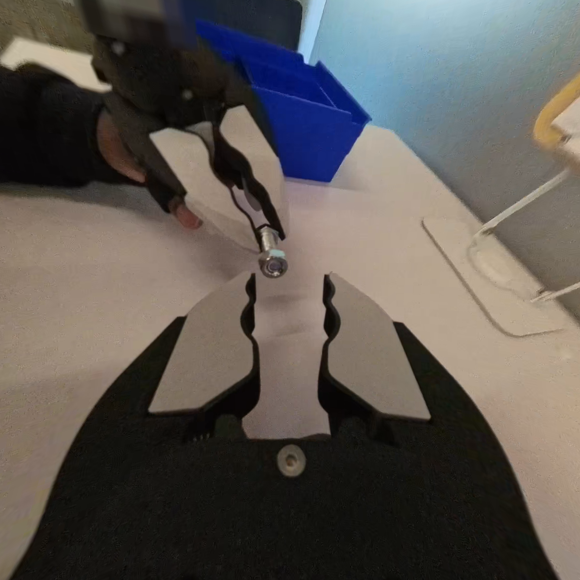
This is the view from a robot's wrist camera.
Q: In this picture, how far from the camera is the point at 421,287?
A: 31.4 centimeters
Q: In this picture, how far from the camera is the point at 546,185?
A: 36.0 centimeters
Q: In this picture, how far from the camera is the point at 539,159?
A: 42.1 centimeters
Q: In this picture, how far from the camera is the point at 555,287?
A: 41.0 centimeters
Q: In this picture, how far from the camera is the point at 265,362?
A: 19.6 centimeters
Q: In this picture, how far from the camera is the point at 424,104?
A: 60.5 centimeters
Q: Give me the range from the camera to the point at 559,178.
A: 35.6 centimeters
